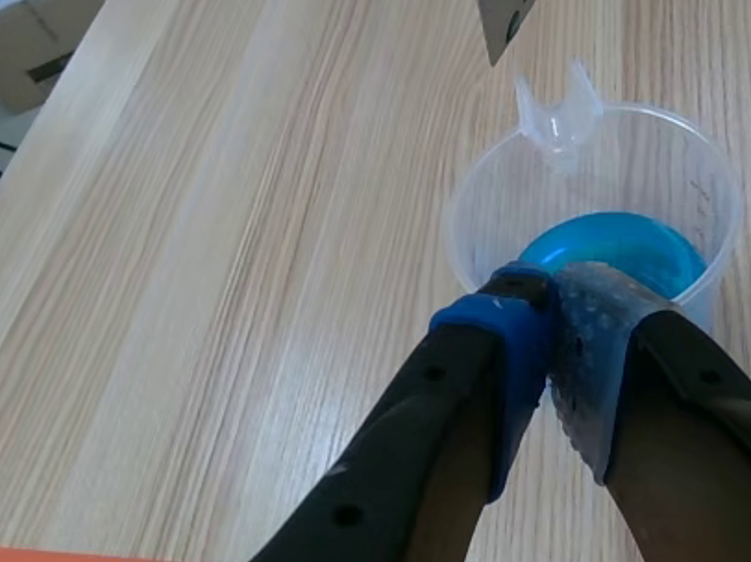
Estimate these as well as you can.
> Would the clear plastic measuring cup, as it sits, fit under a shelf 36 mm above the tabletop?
No.
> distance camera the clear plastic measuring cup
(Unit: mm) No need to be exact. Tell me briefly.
The depth of the clear plastic measuring cup is 253 mm.
